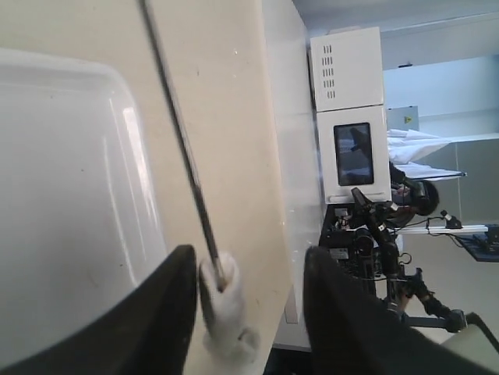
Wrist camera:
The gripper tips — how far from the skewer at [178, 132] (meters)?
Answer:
~0.240 meters.
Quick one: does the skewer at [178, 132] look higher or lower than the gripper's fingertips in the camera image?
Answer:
Higher.
